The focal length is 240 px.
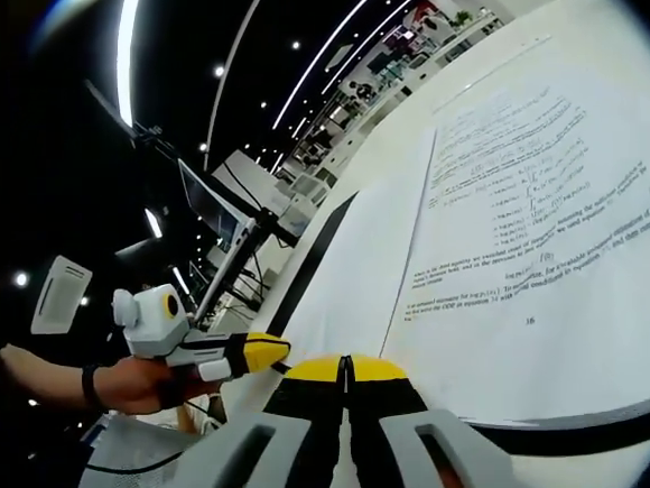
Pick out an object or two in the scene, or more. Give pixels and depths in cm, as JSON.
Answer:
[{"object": "printed page", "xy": [512, 238], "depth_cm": 7.9}]

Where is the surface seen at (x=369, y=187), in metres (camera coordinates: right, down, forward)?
(0.069, -0.088, 0.361)

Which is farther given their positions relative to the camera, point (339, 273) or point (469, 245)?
point (339, 273)

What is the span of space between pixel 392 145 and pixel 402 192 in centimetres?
27.2

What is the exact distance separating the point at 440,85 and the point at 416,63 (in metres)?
3.40

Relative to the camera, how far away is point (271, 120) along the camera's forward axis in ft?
16.69

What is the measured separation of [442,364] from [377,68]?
618.6 centimetres

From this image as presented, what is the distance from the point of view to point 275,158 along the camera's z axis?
17.565 ft

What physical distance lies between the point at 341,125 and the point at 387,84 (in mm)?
1537

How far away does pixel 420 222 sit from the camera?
0.524 ft

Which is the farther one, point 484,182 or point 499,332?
point 484,182

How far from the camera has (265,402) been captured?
20.4cm

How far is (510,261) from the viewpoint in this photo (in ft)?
0.24

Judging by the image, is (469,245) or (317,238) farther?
(317,238)

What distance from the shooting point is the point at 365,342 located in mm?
127

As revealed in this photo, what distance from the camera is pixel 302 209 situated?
12.051ft

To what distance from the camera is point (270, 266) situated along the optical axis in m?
1.99

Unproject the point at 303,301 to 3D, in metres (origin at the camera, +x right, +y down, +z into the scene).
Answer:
(-0.027, 0.070, 0.287)
